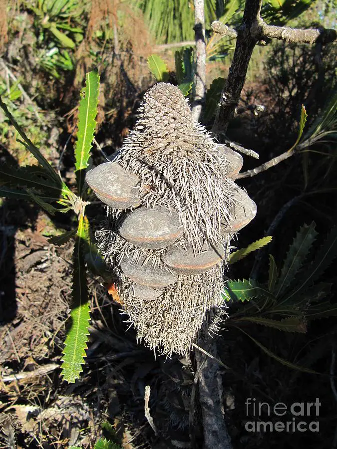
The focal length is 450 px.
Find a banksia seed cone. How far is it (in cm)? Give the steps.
Position in the image: (170, 220)
Opposite edges: (168, 85), (170, 354)
Size in pixels = √((170 − 168)² + (354 − 85)²) = 269 px
Physical size ≈ 13.5 cm
Distance = focal length × physical size ÷ size in pixels = 450 × 13.5 ÷ 269 = 22.6 cm
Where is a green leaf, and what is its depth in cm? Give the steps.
Position in the image: (77, 314)
Opposite edges: (73, 381), (82, 217)
Size in pixels = √((82 − 73)² + (381 − 217)²) = 164 px
Physical size ≈ 10.4 cm
Distance = focal length × physical size ÷ size in pixels = 450 × 10.4 ÷ 164 = 28.5 cm
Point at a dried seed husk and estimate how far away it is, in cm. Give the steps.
Position in the image: (151, 228)
Opposite edges: (118, 227), (182, 228)
Size in pixels = √((182 − 118)² + (228 − 227)²) = 64 px
Physical size ≈ 3.0 cm
Distance = focal length × physical size ÷ size in pixels = 450 × 3.0 ÷ 64 = 21.1 cm
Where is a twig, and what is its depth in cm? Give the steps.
Position in the image: (266, 165)
Opposite edges: (236, 178), (295, 151)
Size in pixels = √((295 − 236)² + (178 − 151)²) = 65 px
Physical size ≈ 4.5 cm
Distance = focal length × physical size ÷ size in pixels = 450 × 4.5 ÷ 65 = 31.2 cm
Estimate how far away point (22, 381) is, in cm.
42.3
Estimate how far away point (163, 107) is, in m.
0.214
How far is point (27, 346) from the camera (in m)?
0.452
